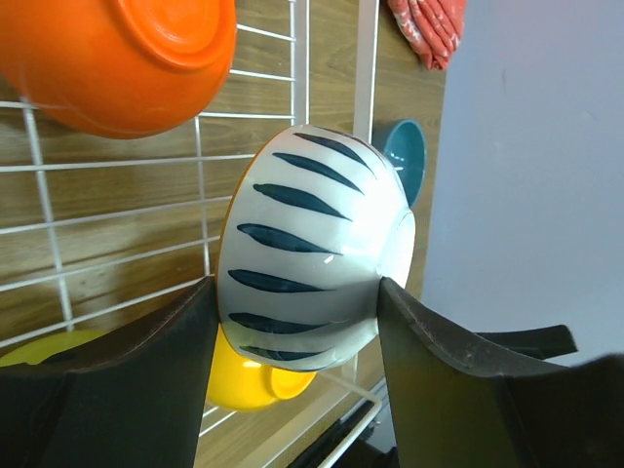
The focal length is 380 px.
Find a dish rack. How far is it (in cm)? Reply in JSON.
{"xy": [20, 238], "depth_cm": 20.6}
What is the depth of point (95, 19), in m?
0.131
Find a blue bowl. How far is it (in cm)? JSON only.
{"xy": [402, 145], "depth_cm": 47.9}
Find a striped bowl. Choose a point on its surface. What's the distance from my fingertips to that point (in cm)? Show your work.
Where the fingertips would meet: pixel (298, 286), depth ≈ 14.9 cm
Striped bowl: pixel (319, 223), depth ≈ 13.0 cm
Forward = object depth - fingertip depth = 13.0 - 14.9 = -1.9 cm
Right of the fingertips ≈ 0.8 cm
Down from the fingertips ≈ -2.4 cm
Total distance = sqrt(forward^2 + right^2 + down^2) = sqrt((-1.9)^2 + 0.8^2 + (-2.4)^2) = 3.2 cm
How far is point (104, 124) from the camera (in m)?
0.167
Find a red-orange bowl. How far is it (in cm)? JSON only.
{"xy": [118, 68], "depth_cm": 14.3}
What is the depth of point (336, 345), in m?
0.142
